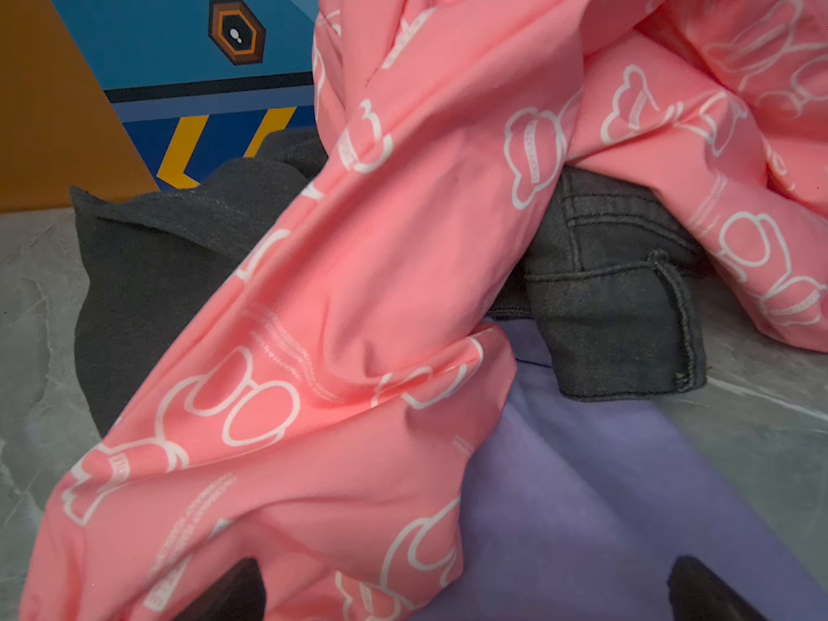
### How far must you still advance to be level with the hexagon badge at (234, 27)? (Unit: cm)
The fingertips would draw level with the hexagon badge at (234, 27) after a forward move of 36.0 cm.

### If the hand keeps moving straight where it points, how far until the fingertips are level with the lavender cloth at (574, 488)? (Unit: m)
Moving straight along its axis, the tool tip reaches the level of the lavender cloth at (574, 488) after 0.047 m.

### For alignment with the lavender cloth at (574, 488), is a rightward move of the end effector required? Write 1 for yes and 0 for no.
1

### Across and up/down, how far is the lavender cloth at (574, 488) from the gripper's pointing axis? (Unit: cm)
The alignment correction needed for the lavender cloth at (574, 488) in the end effector's frame is 4.0 cm to the right and 2.2 cm down.

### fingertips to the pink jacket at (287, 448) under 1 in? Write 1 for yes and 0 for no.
0

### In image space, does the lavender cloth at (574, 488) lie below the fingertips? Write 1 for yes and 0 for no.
0.

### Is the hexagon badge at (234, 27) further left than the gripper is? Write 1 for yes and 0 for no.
1

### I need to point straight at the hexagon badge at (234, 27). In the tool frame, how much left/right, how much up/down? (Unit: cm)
Aligning the claw with the hexagon badge at (234, 27) in the tool frame takes 19.1 cm to the left and 15.5 cm up.

